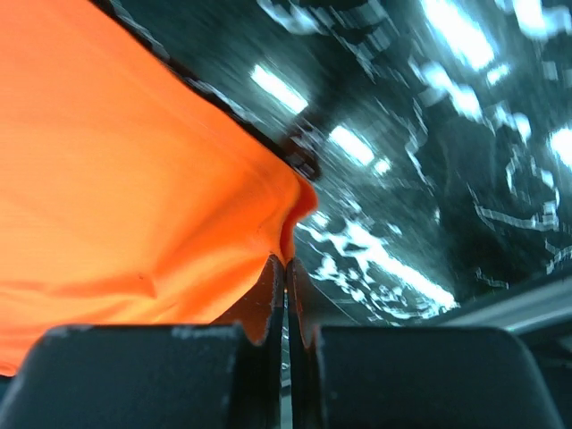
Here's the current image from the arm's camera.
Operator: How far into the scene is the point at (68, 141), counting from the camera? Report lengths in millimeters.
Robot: 183 mm
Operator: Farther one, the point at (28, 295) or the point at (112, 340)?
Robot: the point at (28, 295)
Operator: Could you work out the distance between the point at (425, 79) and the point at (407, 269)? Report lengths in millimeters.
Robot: 122 mm
